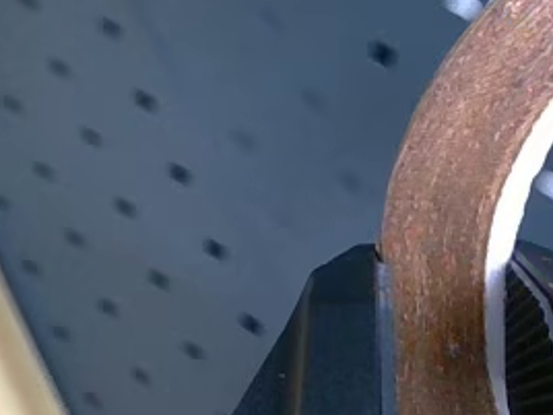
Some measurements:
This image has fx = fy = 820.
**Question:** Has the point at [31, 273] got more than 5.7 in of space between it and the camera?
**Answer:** Yes

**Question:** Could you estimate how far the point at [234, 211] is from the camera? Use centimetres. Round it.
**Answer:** 23 cm

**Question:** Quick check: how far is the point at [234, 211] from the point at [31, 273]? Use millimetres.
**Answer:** 87 mm

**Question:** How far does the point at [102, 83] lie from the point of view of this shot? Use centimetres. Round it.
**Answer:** 24 cm

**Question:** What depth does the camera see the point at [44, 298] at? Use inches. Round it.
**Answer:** 11 in

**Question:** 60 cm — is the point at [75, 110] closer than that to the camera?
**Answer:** Yes

